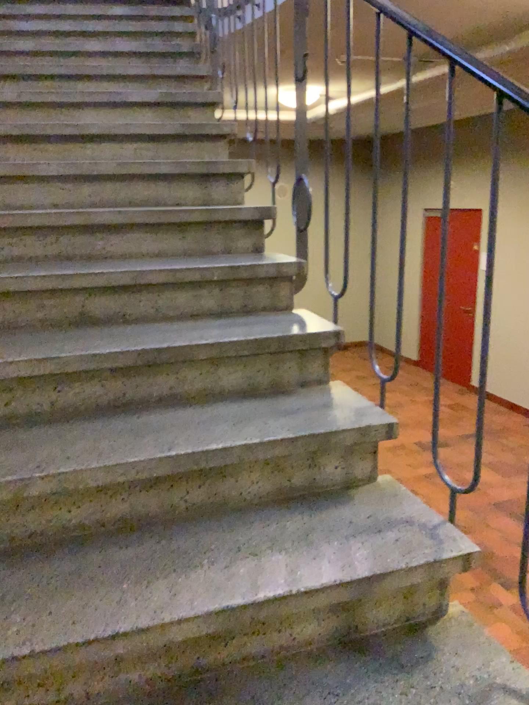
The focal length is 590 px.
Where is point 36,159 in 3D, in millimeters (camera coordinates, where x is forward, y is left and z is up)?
(2230, 862, 701)

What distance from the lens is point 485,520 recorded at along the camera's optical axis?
4.30m

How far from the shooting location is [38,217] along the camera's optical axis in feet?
6.64

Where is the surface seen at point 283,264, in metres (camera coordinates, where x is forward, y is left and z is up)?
(1.88, -0.07, 0.26)

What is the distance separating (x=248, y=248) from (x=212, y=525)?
3.57 ft

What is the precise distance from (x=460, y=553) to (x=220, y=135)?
1906 millimetres

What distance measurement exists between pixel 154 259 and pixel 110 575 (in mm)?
1149

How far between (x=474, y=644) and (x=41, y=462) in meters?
0.94

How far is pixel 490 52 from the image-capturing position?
12.4ft

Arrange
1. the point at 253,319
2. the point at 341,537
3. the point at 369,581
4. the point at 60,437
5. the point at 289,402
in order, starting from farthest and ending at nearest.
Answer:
the point at 253,319 > the point at 289,402 > the point at 60,437 > the point at 341,537 > the point at 369,581

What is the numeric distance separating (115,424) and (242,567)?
0.49 metres

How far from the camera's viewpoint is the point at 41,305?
1.73 metres

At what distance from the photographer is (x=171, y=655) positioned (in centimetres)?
107

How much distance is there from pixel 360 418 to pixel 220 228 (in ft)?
3.21

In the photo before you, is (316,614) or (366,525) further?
(366,525)

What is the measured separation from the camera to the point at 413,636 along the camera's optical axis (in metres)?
1.19

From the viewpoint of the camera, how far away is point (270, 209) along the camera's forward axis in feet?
6.96

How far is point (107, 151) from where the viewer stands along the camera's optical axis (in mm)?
2342

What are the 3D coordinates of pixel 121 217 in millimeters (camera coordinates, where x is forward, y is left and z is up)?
(2010, 485, 434)

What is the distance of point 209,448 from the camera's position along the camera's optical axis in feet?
4.27

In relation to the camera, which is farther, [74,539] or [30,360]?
[30,360]

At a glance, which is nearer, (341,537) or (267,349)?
(341,537)

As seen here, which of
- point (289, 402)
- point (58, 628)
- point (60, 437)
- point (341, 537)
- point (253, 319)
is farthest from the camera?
point (253, 319)
